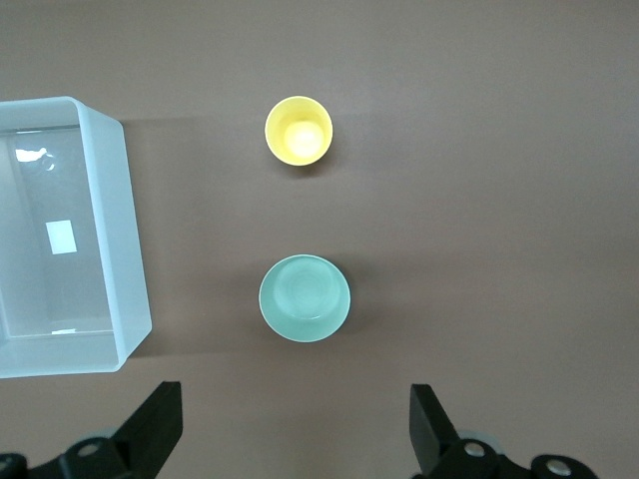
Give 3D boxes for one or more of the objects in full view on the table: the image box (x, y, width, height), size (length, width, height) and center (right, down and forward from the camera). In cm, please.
- yellow cup: [265, 96, 67, 70], [7.9, 7.4, 6.0], [-2.5, -13.4, 48.8] cm
- turquoise bowl: [259, 254, 91, 88], [11.9, 11.0, 3.5], [-2.0, 7.9, 53.2] cm

